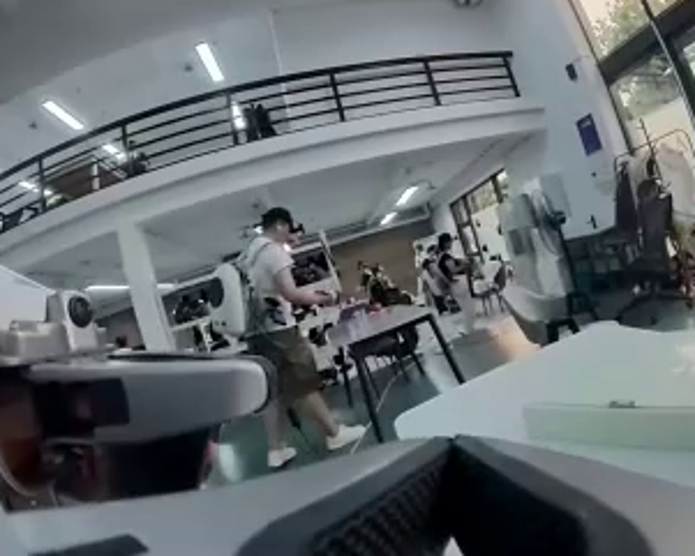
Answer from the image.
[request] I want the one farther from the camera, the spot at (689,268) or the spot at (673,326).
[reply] the spot at (689,268)
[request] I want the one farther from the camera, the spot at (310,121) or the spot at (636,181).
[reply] the spot at (310,121)
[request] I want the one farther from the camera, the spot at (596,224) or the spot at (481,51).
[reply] the spot at (481,51)
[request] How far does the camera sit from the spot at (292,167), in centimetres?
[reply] ~373 cm
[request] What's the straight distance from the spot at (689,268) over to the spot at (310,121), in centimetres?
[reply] ~441 cm
